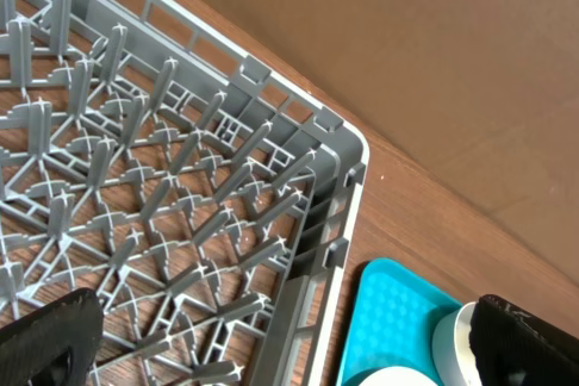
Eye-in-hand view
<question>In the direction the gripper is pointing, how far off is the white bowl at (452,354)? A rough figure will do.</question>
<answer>23cm or so.</answer>
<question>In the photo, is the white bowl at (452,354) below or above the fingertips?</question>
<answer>The white bowl at (452,354) appears below the fingertips in the photo.</answer>
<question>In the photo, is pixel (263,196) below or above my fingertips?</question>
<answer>In the photo, pixel (263,196) is above the fingertips.</answer>
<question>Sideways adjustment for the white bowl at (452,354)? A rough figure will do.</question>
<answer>19cm to the right, approximately.</answer>
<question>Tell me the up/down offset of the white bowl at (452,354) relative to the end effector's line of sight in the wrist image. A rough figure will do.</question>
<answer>Move 31cm down.</answer>
